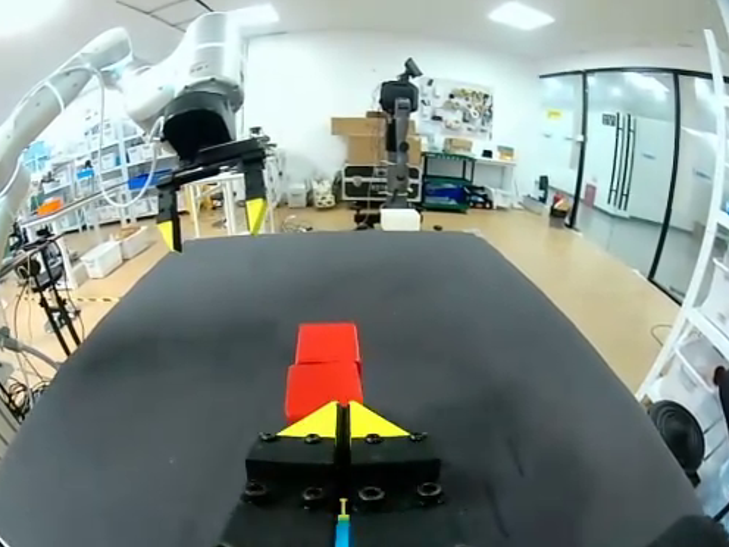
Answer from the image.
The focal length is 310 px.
Q: Which one is farther, camera-wise: point <379, 169> or point <424, 500>?
A: Point <379, 169>.
Q: From point <424, 500>, how far is point <353, 77>? Measure in meters.
A: 4.46 m.
Q: Say how far point <269, 74> is from point <426, 81>. Measure in meters.
A: 2.15 m.
Q: What's the distance from my viewpoint to point <269, 74>? Measure in meters.
A: 3.46 m.
Q: I want to know how far point <573, 174> is from the camera. Measure in meters.
A: 3.48 m.
Q: Check: point <296, 163> nearer than 2 m to camera?
A: No.
